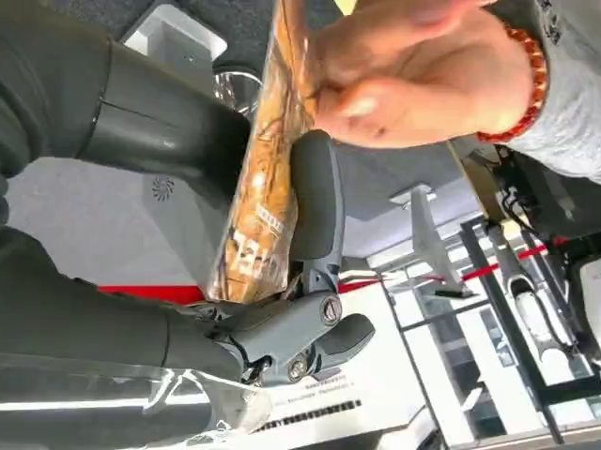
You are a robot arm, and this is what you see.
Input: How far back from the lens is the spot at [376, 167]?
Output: 284.8 cm
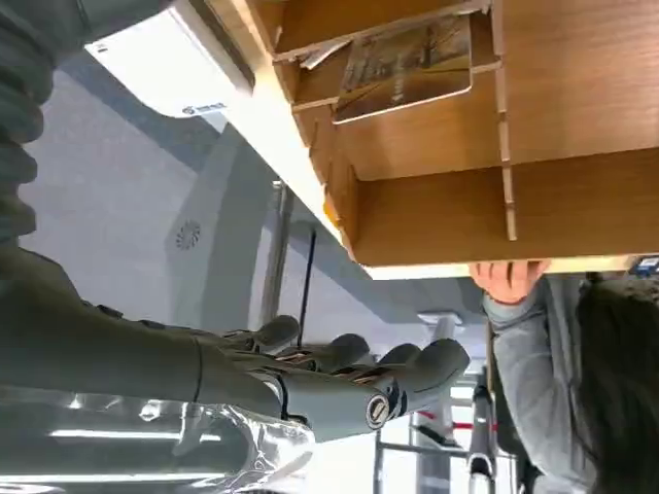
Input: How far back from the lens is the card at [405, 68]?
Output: 18.1 cm
